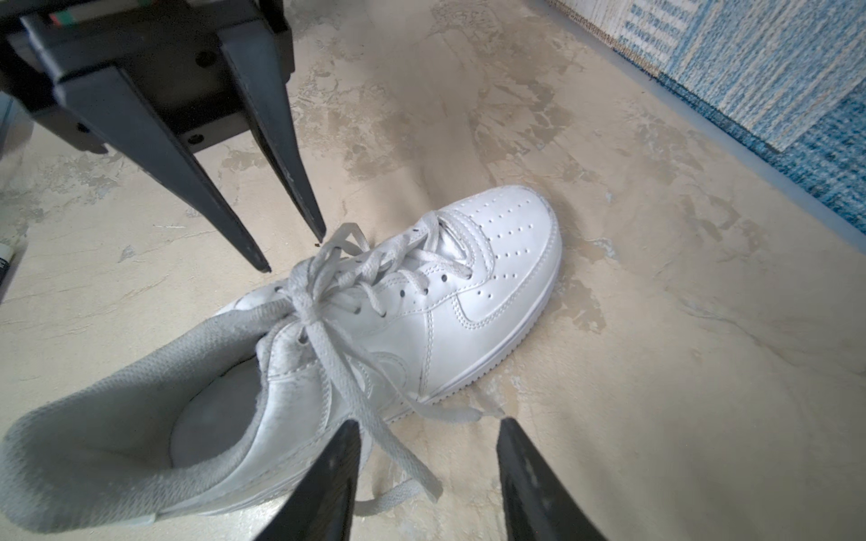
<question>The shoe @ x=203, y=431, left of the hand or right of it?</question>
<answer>Left.</answer>
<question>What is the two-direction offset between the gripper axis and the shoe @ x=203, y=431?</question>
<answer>Left: 12.6 centimeters; down: 6.7 centimeters.</answer>
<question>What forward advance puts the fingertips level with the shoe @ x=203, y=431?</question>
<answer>5.4 centimeters.</answer>
